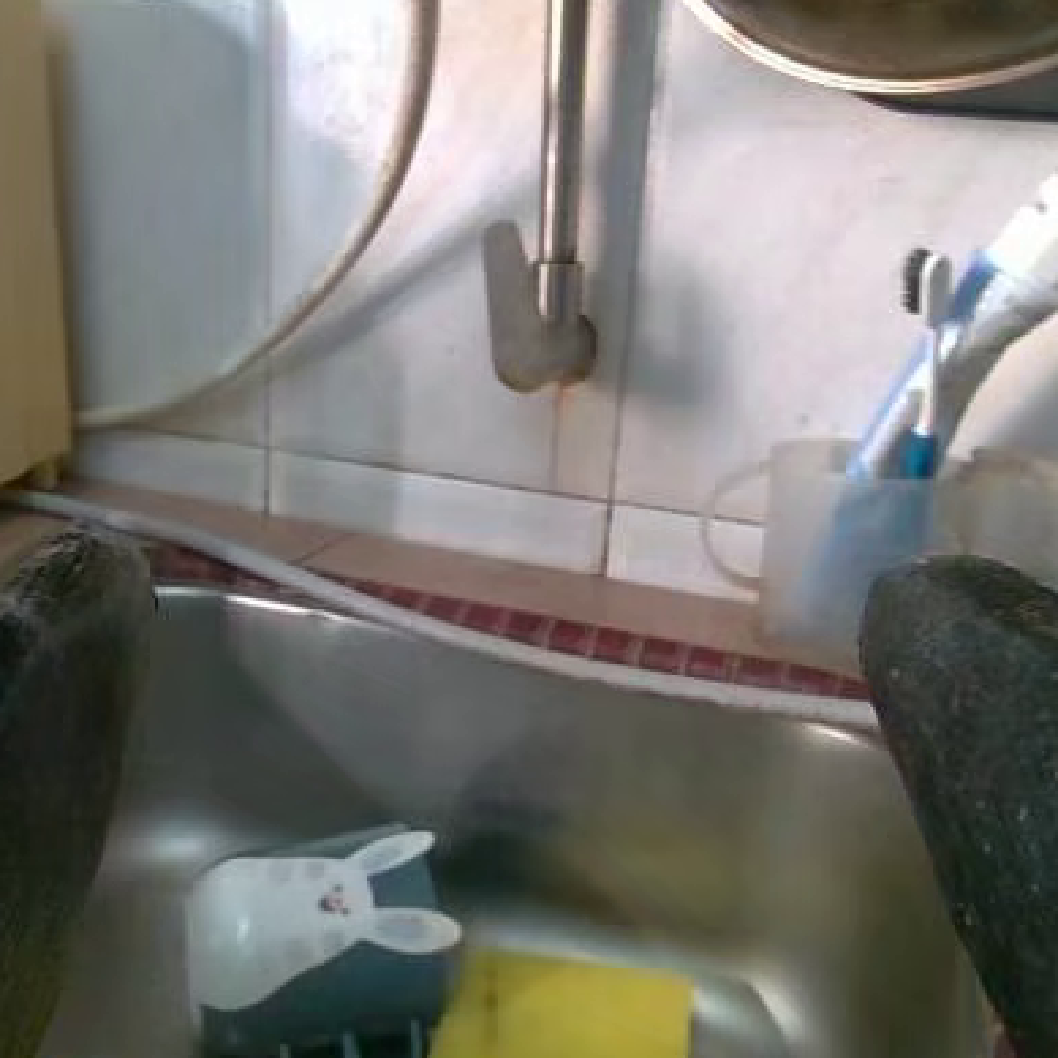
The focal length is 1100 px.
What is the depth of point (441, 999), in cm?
42.6
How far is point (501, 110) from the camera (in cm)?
49.9
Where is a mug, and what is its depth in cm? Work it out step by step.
Pixel: (322, 942)
Edges: (194, 1011), (450, 960)
Span in the image = √((450 - 194)² + (1011 - 960)²) = 261 px
Real span ≈ 9.9 cm
Depth = focal length · real span / span in the image = 1100 · 9.9 / 261 = 41.7 cm
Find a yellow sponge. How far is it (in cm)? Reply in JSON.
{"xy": [558, 1037], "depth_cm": 41.6}
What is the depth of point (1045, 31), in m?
0.360
